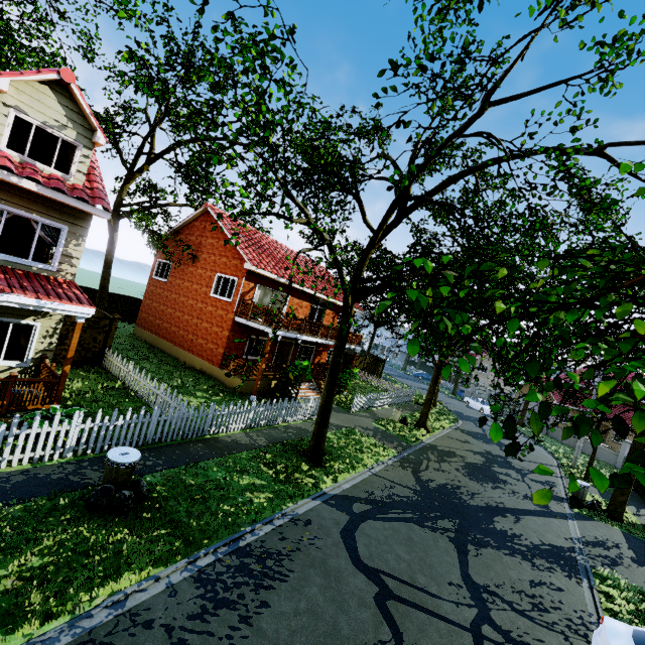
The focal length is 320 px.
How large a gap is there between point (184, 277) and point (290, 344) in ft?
27.2

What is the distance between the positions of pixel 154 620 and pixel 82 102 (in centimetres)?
1230

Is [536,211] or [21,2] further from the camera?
[21,2]

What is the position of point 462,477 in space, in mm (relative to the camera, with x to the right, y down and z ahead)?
(6435, 7132, 14867)

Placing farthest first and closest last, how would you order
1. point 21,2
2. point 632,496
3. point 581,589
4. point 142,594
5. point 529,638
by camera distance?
point 21,2 → point 632,496 → point 581,589 → point 529,638 → point 142,594

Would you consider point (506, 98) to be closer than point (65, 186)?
Yes

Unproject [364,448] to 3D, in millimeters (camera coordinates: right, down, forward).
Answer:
(1911, 5779, 14734)

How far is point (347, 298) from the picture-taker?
1120 centimetres

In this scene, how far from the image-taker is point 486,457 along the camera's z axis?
63.7ft

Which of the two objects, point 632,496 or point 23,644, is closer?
point 23,644

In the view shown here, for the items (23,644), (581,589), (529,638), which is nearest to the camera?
(23,644)

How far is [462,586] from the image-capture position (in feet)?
25.1

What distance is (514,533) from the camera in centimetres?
1097

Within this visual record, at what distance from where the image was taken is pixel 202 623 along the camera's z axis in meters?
5.11

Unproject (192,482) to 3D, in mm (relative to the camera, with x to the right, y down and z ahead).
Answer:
(-3398, 4191, 8461)

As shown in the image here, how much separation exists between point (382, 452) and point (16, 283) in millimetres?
14463

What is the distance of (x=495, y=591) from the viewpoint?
783 cm

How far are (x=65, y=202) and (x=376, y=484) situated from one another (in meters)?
13.3

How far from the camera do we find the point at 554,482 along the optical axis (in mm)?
18422

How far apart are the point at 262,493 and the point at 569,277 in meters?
8.71

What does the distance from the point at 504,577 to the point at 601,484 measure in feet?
30.7

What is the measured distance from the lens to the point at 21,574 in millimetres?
4957

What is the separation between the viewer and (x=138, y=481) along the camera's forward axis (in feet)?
23.4
